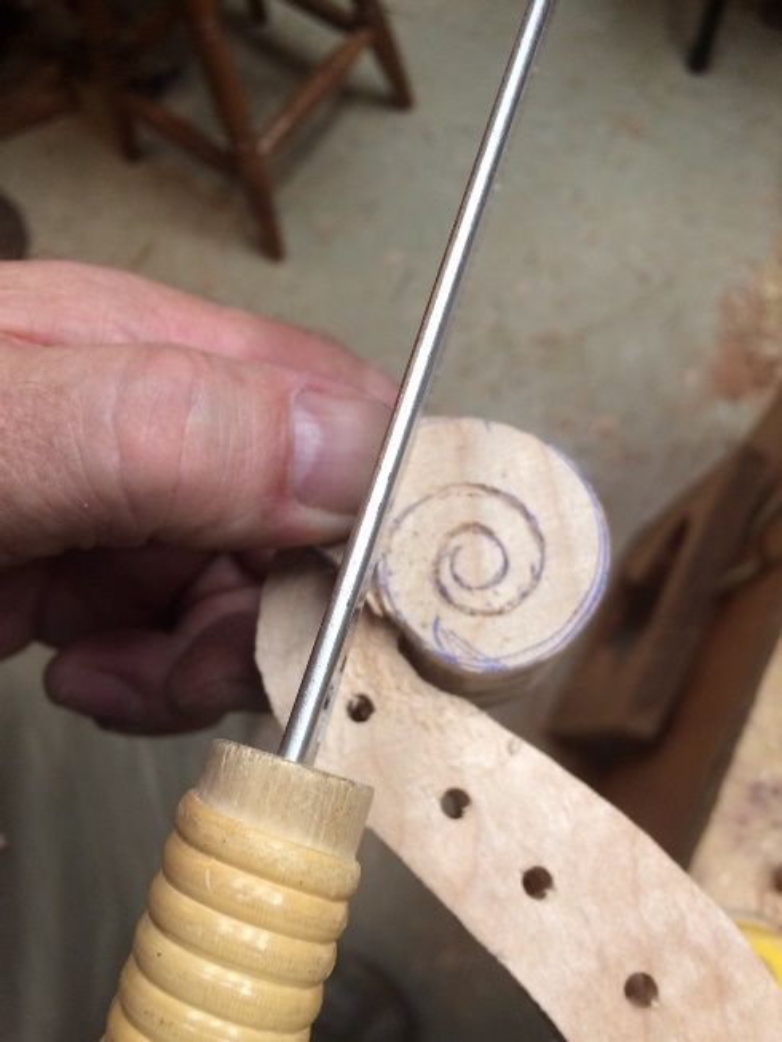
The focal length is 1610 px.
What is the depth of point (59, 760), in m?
0.326
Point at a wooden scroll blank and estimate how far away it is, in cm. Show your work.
Location: (490, 552)
Edge pixels: (474, 693), (497, 425)
Size in pixels = sqrt((497 - 474)^2 + (693 - 425)^2) = 269 px
Actual size: about 3.8 cm
Depth = focal length * actual size / size in pixels = 1610 * 3.8 / 269 = 22.7 cm
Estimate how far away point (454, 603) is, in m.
0.226
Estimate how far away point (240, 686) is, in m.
0.307
